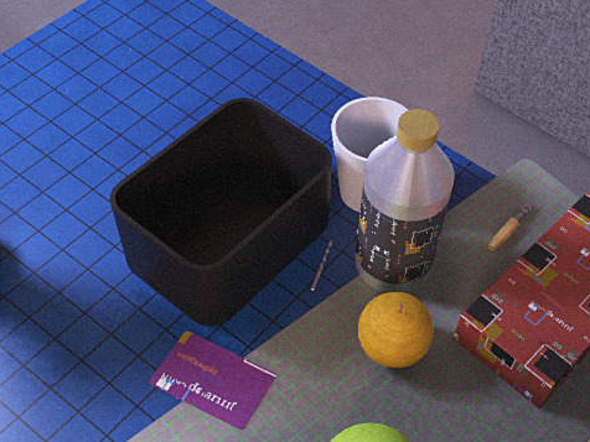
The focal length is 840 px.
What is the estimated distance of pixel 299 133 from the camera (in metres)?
0.726

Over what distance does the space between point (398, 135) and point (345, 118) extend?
14.5 cm

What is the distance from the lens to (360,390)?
0.675m

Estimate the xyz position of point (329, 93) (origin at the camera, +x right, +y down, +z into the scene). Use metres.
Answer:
(0.035, -0.132, 0.875)

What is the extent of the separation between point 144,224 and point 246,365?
157mm

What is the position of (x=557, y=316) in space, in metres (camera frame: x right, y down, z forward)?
(0.213, 0.078, 0.669)

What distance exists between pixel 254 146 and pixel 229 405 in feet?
0.814

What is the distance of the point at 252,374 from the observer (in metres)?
0.683

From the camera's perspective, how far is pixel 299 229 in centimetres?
72.2

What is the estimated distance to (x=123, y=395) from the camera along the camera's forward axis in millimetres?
674

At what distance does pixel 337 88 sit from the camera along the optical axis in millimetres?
879

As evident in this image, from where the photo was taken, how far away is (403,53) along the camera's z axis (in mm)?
2037

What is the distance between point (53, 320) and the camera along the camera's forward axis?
2.342 feet

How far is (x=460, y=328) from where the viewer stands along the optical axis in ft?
2.241

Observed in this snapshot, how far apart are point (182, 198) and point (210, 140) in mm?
60

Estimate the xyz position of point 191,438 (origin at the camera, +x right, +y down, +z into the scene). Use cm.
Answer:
(-7.8, 16.6, 65.2)
